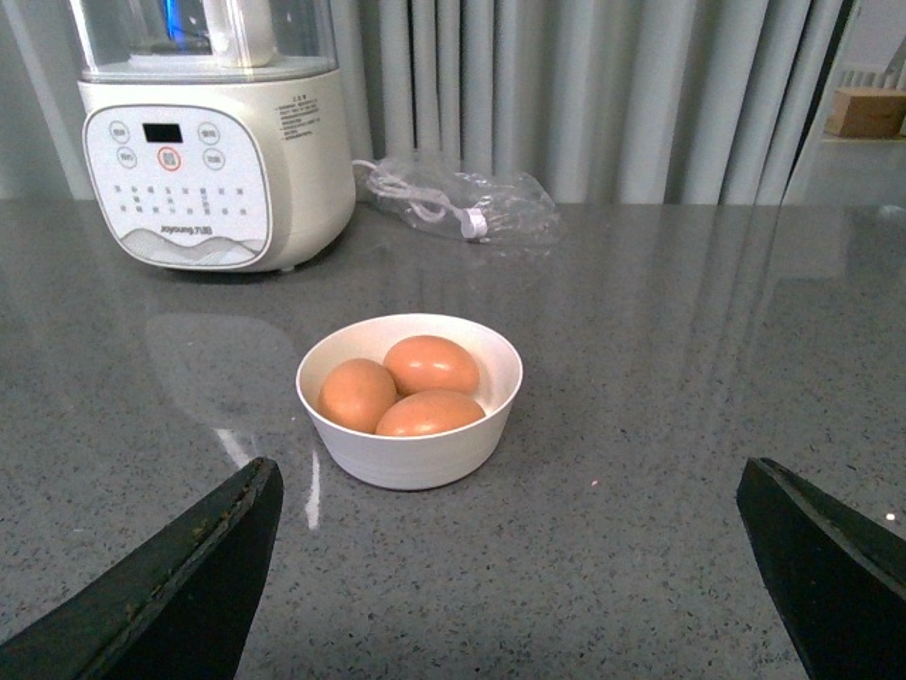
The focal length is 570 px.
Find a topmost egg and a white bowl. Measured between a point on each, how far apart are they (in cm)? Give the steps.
Topmost egg: pixel (422, 361), depth ≈ 31.9 cm
White bowl: pixel (406, 463), depth ≈ 26.4 cm
Gap in the image plane ≈ 4.7 cm
Depth gap = 31.9 - 26.4 = 5.5 cm
Straight-line distance = √(gap in the image plane² + depth gap²) = √(4.7² + 5.5²) = 7.2 cm
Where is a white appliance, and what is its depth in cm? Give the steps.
Pixel: (215, 140)
Edge pixels: (83, 143), (344, 118)
Apparent span = √((344 - 83)² + (143 - 118)²) = 262 px
True span ≈ 21.5 cm
Depth = focal length · true span / apparent span = 570 · 21.5 / 262 = 46.8 cm
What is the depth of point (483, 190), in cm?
60.2
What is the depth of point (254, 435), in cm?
32.6
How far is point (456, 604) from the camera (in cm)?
23.2
